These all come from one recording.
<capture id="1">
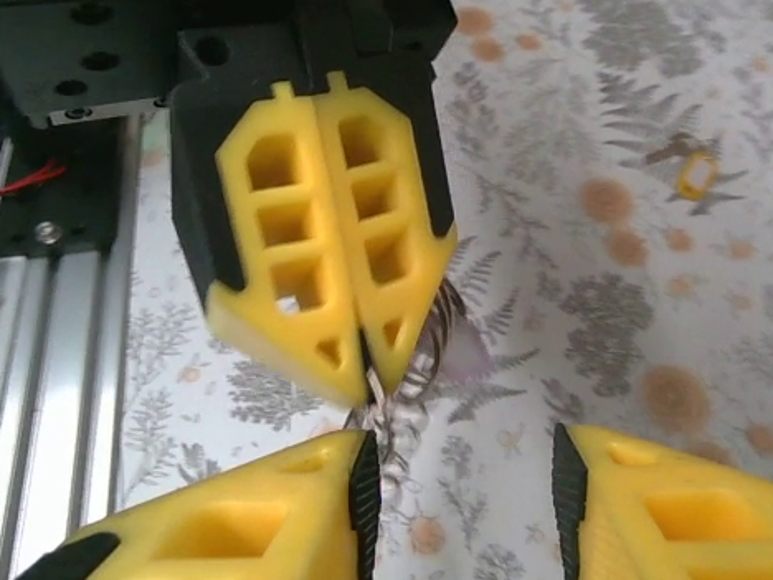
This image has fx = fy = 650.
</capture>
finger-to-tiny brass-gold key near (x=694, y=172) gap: 43.4 centimeters
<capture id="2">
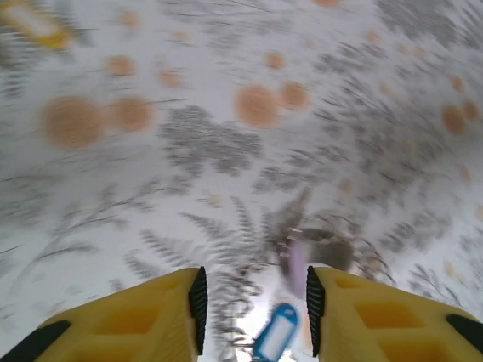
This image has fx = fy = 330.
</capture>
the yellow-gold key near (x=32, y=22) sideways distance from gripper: Left: 16.1 centimeters
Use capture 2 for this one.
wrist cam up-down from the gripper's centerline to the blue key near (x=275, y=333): Down: 15.7 centimeters
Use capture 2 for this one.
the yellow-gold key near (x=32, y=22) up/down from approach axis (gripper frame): Up: 5.9 centimeters
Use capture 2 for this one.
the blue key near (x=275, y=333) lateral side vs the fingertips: Right
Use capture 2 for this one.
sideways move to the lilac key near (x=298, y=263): Right: 3.7 centimeters
